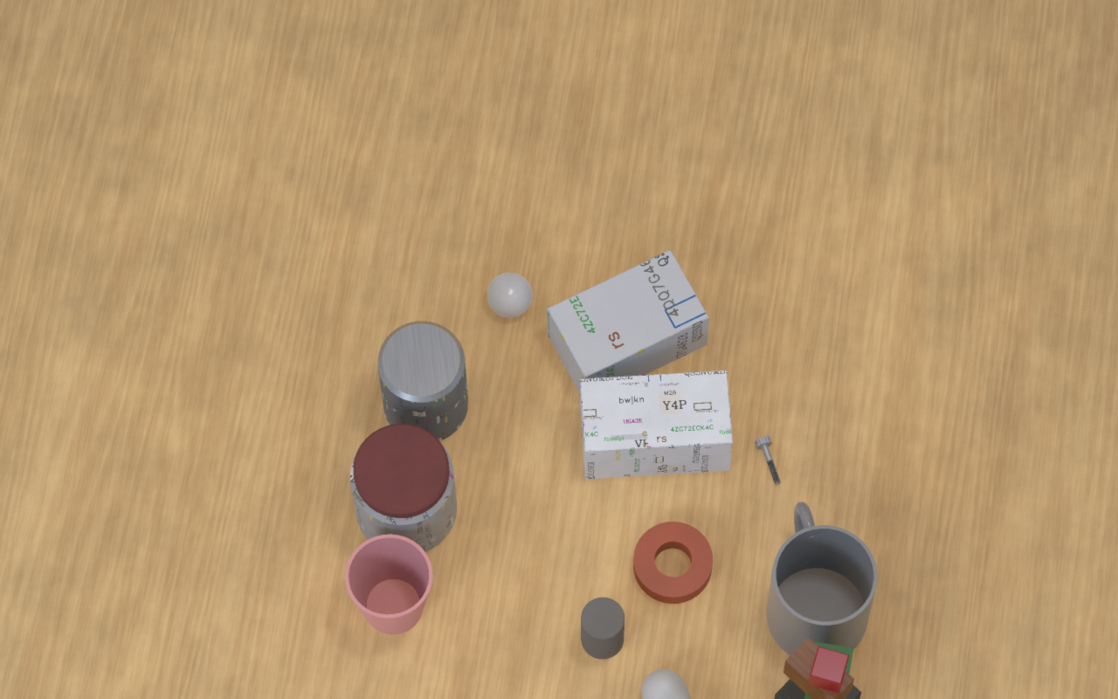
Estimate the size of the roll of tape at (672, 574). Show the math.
Actual size ≈ 7.2 cm
Edge pixels: (672, 522), (672, 603)
Size in the image = 603 − 522 = 81 px
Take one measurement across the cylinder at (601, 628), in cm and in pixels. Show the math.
Actual size ≈ 3.6 cm
Edge pixels: (581, 628), (624, 628)
Size in the image = 624 − 581 = 43 px
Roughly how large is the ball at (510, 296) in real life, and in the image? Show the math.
Actual size ≈ 3.9 cm
Edge pixels: (510, 273), (510, 317)
Size in the image = 317 − 273 = 44 px
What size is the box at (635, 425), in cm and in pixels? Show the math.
Actual size ≈ 12.6 cm
Edge pixels: (582, 429), (730, 420)
Size in the image = √((730 − 582)² + (429 − 420)²) = 148 px
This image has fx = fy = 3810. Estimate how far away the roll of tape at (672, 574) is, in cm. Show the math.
Distance from the camera = focal length × actual size ÷ size in the image = 3810 × 7.2 ÷ 81 = 338.7 cm
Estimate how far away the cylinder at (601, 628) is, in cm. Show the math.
Distance from the camera = focal length × actual size ÷ size in the image = 3810 × 3.6 ÷ 43 = 319.0 cm
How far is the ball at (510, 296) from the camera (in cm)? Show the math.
Distance from the camera = focal length × actual size ÷ size in the image = 3810 × 3.9 ÷ 44 = 337.7 cm
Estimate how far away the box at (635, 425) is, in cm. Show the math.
Distance from the camera = focal length × actual size ÷ size in the image = 3810 × 12.6 ÷ 148 = 324.4 cm
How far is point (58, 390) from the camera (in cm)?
333.2
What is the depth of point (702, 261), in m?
3.373
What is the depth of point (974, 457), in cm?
330.5
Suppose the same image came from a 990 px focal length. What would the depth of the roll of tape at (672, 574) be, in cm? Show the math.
Distance from the camera = focal length × actual size ÷ size in the image = 990 × 7.2 ÷ 81 = 88.0 cm
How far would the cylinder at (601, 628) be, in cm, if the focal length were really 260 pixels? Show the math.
Distance from the camera = focal length × actual size ÷ size in the image = 260 × 3.6 ÷ 43 = 21.8 cm
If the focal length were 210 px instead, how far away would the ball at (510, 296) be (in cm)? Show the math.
Distance from the camera = focal length × actual size ÷ size in the image = 210 × 3.9 ÷ 44 = 18.6 cm
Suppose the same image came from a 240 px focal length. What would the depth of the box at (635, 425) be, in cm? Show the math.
Distance from the camera = focal length × actual size ÷ size in the image = 240 × 12.6 ÷ 148 = 20.4 cm
